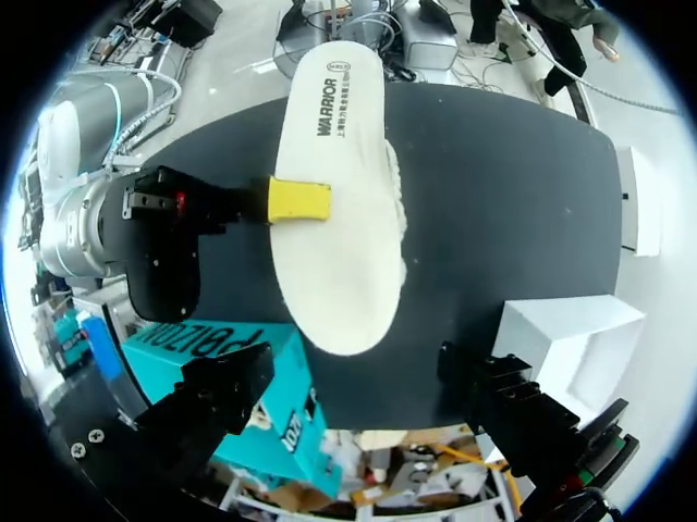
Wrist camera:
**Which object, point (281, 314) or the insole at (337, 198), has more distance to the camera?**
point (281, 314)

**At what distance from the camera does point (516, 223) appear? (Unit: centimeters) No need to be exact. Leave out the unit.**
30

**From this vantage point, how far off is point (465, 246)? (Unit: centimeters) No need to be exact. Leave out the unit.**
32

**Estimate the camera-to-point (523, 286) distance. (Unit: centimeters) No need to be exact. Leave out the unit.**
32

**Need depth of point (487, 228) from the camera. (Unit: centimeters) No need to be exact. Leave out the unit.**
31

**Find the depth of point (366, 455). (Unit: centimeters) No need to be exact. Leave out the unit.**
126

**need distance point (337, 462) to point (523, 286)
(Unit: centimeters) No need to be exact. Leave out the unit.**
172

